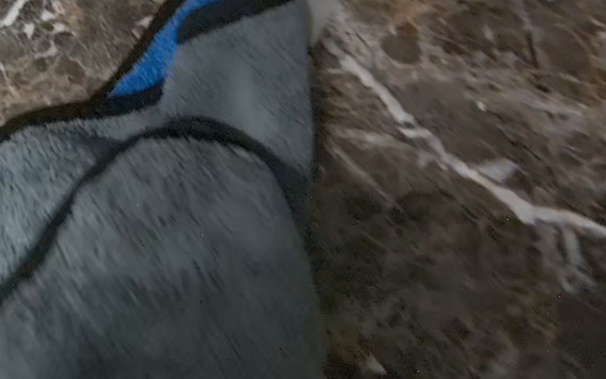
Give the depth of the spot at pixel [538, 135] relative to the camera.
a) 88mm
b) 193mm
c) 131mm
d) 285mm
b
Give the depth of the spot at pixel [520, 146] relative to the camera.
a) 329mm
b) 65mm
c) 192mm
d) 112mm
c
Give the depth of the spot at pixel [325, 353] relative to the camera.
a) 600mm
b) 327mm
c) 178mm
c
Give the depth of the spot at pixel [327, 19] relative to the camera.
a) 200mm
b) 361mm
a
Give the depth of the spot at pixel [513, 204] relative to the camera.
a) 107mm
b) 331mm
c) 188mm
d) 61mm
c
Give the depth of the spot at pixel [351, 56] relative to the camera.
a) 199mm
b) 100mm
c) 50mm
a
